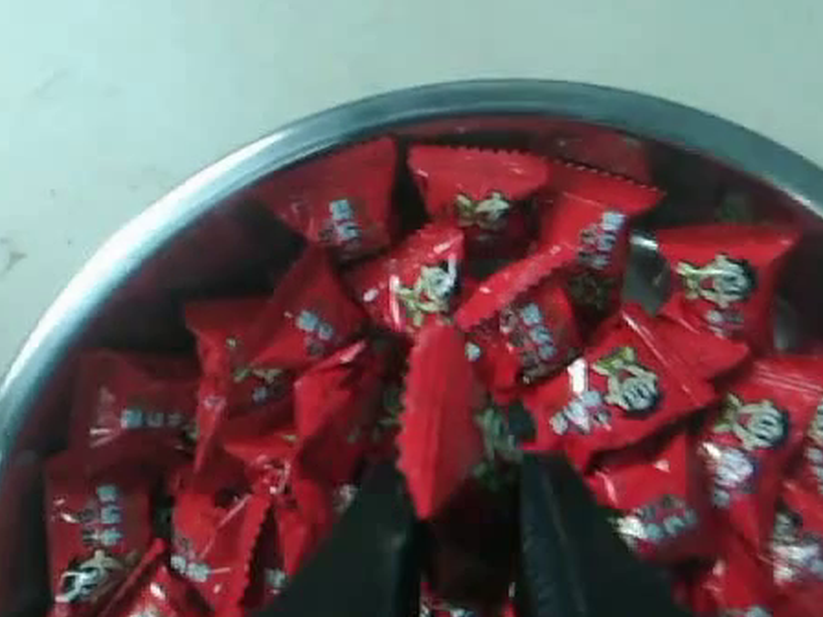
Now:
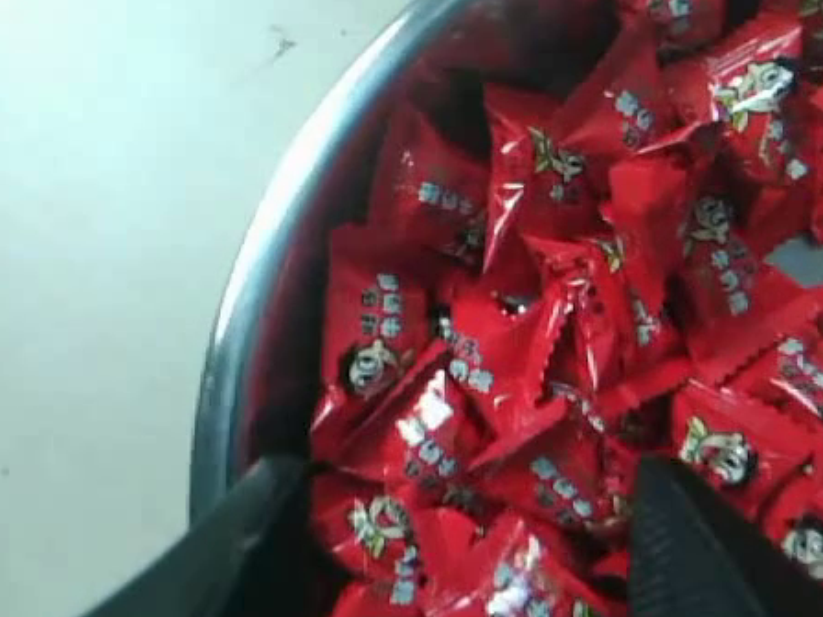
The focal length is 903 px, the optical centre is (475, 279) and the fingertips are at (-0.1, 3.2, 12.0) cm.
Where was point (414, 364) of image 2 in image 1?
[137, 564]
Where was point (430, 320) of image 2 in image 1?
[154, 518]
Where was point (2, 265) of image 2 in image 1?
out of view
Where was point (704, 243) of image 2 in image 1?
[390, 428]
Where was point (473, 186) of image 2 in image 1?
[181, 397]
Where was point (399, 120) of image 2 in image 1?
[91, 366]
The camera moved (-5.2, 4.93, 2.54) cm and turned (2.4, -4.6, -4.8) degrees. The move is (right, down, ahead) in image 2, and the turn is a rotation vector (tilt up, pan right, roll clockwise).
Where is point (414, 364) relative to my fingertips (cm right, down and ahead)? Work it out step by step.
In image 1: (137, 564)
Lens distortion: small
Without the rotation = (137, 564) rotated by (-2.4, 4.6, 4.8) degrees = (190, 572)
Disparity in x = 190 - 414 = -224 px
Pixels from centre = 190 - 475 = -285 px
Depth = (focal length * move right - pixels from centre * move ahead) / disparity = (903 * (-5.2) - (-285) * 2.54) / (-224) = (-4695.6 - (-723.9)) / (-224) = -3971.7 / (-224) = 17.7 cm
Right of the camera = (x - centre x) * depth / focal length = (414 - 475) * 17.7 / 903 = -1.2 cm
Down from the camera = (y - centre y) * depth / focal length = (364 - 279) * 17.7 / 903 = 1.7 cm
From the fingertips = (right, down, depth) - fingertips = (-1.2, 1.7, 17.7) - (-0.1, 3.2, 12.0) = (-1.1, -1.5, 5.7) cm
If I closed now, would that point be between the fingertips? no
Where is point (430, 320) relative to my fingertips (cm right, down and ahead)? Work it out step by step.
In image 1: (154, 518)
Lens distortion: small
Without the rotation = (154, 518) rotated by (-2.4, 4.6, 4.8) degrees = (210, 528)
Disparity in x = 210 - 430 = -220 px
Pixels from centre = 210 - 475 = -265 px
Depth = (focal length * move right - pixels from centre * move ahead) / disparity = (903 * (-5.2) - (-265) * 2.54) / (-220) = (-4695.6 - (-673.1)) / (-220) = -4022.5 / (-220) = 18.3 cm
Right of the camera = (x - centre x) * depth / focal length = (430 - 475) * 18.3 / 903 = -0.9 cm
Down from the camera = (y - centre y) * depth / focal length = (320 - 279) * 18.3 / 903 = 0.8 cm
From the fingertips = (right, down, depth) - fingertips = (-0.9, 0.8, 18.3) - (-0.1, 3.2, 12.0) = (-0.8, -2.4, 6.3) cm
If I closed now, would that point be between the fingertips? no
